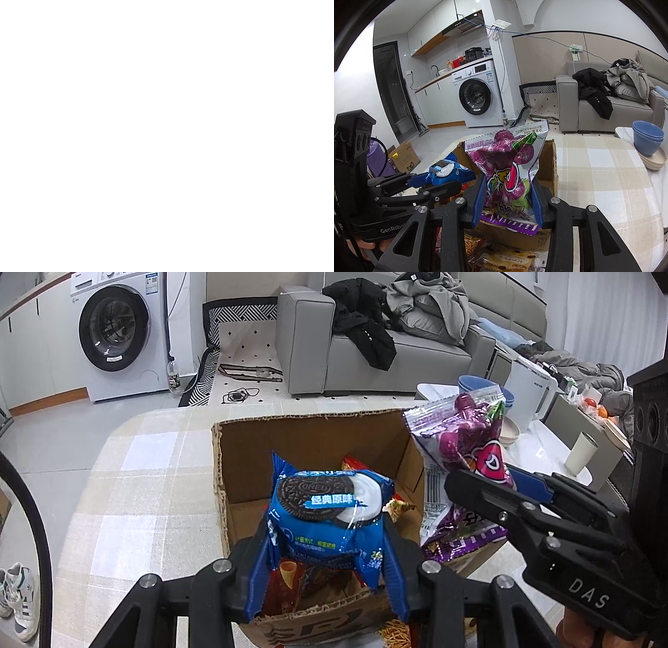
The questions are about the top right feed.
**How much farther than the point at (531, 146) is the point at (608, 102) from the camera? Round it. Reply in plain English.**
It's 32 inches deeper.

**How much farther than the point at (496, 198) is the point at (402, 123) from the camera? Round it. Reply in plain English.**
It's 100 inches deeper.

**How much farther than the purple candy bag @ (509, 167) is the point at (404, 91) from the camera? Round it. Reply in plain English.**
It's 73 inches deeper.

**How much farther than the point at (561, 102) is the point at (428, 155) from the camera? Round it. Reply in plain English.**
It's 17 inches deeper.

